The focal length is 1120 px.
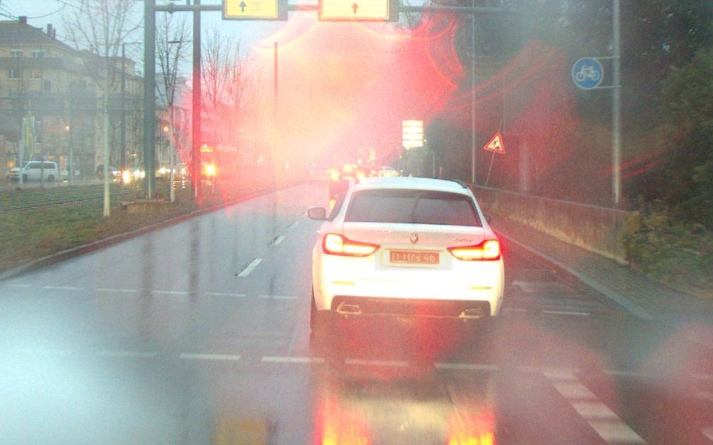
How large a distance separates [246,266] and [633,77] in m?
15.5

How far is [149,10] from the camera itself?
3234 centimetres

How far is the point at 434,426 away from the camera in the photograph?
9.63 metres

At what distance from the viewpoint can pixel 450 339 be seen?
972cm

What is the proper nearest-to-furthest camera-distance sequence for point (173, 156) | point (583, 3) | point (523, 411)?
1. point (523, 411)
2. point (583, 3)
3. point (173, 156)

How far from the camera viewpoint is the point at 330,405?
9.67 metres

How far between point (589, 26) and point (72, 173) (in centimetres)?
5120

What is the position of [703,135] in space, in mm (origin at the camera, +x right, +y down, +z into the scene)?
(5371, -1286, 17299)

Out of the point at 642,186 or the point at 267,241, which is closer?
the point at 267,241

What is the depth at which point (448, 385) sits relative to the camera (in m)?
9.62

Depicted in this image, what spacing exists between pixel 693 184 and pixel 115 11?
1904 centimetres

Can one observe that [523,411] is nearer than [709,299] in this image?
Yes

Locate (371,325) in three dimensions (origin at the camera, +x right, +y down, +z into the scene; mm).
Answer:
(130, 849, 9763)

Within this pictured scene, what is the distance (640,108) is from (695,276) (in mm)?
9132

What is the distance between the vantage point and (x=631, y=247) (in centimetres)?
1786

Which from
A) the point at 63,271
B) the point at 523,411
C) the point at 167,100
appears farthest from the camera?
the point at 167,100

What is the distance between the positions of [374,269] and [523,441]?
1871 mm

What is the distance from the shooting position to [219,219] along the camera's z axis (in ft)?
107

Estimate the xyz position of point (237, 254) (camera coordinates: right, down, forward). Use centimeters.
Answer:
(-101, 26, 965)

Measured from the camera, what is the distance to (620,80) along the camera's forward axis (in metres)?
21.8

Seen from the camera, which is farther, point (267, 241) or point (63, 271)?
point (63, 271)

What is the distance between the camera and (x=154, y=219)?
30.6 m

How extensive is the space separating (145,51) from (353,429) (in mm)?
24210
